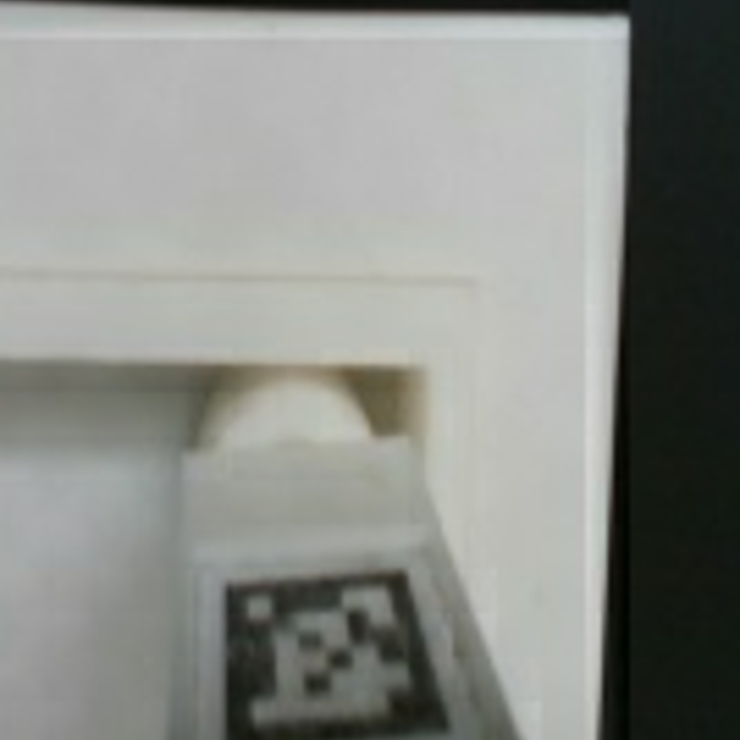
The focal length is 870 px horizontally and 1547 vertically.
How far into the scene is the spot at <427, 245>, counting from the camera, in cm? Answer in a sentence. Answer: The spot at <427, 245> lies at roughly 12.0 centimeters from the camera.
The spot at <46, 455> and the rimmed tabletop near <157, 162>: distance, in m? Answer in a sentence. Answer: The segment joining the spot at <46, 455> and the rimmed tabletop near <157, 162> has a length of 0.046 meters.
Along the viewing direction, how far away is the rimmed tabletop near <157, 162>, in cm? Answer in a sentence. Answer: The rimmed tabletop near <157, 162> lies at roughly 11.4 centimeters from the camera.
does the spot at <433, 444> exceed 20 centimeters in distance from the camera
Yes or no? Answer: no
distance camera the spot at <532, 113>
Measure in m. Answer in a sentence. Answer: Seen from the camera, the spot at <532, 113> lies at a depth of 0.121 meters.
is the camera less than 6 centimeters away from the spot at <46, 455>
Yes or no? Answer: no
